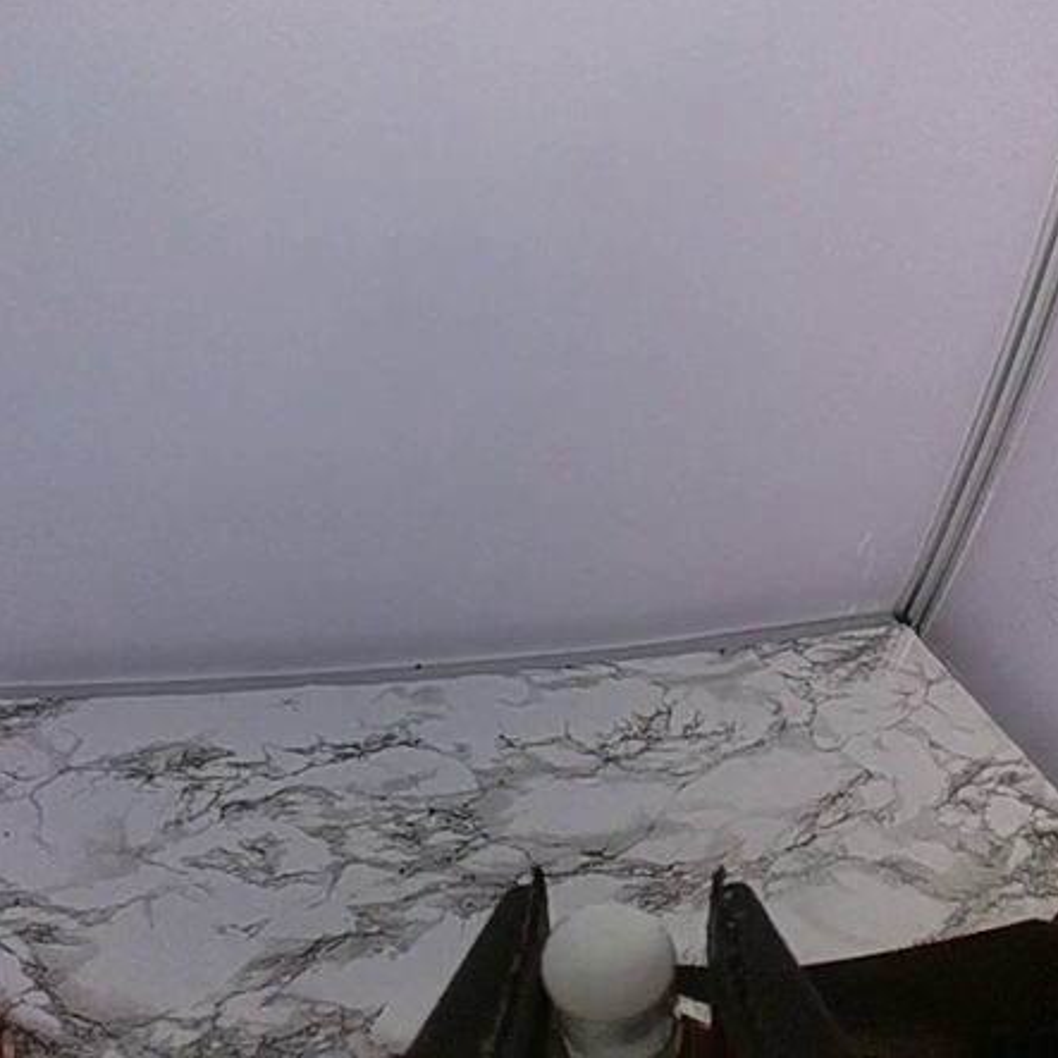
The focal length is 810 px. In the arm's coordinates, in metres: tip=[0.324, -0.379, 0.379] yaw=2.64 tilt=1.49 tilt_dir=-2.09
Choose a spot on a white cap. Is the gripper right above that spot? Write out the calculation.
White cap: pixel (612, 961)
Where the gripper would land: below the picture
Gap right in the picture: about -0.004 m
Gap up in the picture: about -0.010 m, ignoring height (the point only appears above the landing spot because of the viewpoint)
Picture right, in the arm's axes = (cos(yaw), sin(yaw)) = (cos(2.64), sin(2.64)) = (-0.877, 0.481)
Picture up, in the arm's axes = (-sin(yaw), cos(yaw)) = (-0.481, -0.877)
Move = gap right * picture right + gap up * picture up = -0.004 * (-0.877, 0.481) + (-0.010) * (-0.481, -0.877) = (0.008, 0.007) m
New position = tip + move = (0.324, -0.379) + (0.008, 0.007) = (0.332, -0.372) m
Distance to move = sqrt(0.008^2 + 0.007^2) = 0.011 m
Lined up (within 0.02 m)? 0.011 < 0.02, so yes
